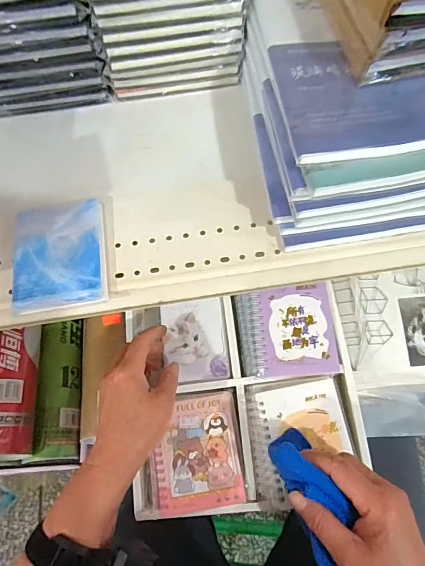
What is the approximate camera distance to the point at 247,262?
339 mm

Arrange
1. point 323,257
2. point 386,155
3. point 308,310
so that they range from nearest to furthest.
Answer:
point 386,155, point 323,257, point 308,310

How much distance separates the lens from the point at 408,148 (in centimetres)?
28.4

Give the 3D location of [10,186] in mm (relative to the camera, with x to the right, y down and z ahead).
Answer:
(-194, -92, 392)

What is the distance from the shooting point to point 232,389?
0.442 meters

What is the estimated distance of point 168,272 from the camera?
1.111 feet

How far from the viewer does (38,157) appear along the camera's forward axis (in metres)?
0.406

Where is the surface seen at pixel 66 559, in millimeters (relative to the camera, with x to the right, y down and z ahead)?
(-113, 213, 296)

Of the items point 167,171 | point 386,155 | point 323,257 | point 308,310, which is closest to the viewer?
point 386,155

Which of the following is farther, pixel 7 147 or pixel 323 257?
pixel 7 147

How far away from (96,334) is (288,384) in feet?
0.789

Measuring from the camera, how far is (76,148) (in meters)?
0.406

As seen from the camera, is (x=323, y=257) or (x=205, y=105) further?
(x=205, y=105)

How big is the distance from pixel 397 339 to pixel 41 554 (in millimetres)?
427

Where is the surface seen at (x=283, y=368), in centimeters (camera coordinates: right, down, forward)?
(7.7, 9.3, 42.7)

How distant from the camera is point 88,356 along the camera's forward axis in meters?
0.490

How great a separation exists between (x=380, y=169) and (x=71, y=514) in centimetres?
35.6

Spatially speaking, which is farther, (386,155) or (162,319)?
(162,319)

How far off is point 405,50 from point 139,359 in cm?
32.9

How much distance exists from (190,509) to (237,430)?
9.1cm

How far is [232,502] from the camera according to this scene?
39.1cm

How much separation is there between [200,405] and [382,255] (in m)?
0.240

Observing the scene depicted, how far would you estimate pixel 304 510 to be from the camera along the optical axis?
31.1 centimetres
